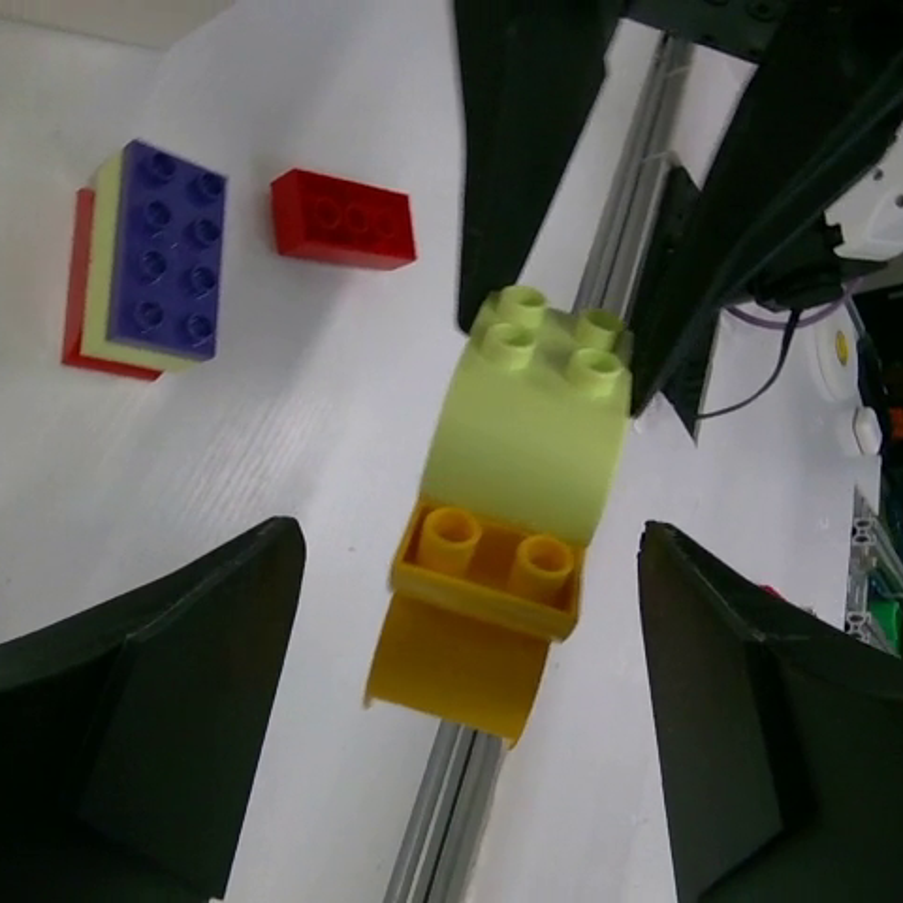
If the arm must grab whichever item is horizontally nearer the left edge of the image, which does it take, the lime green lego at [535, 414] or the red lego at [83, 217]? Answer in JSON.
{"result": "the red lego"}
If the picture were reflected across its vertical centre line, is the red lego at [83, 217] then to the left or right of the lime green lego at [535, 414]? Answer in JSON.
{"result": "right"}
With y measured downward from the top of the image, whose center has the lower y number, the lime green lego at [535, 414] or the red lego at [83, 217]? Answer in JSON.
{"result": "the red lego"}
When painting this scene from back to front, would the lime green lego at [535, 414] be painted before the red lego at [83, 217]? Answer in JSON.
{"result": "no"}
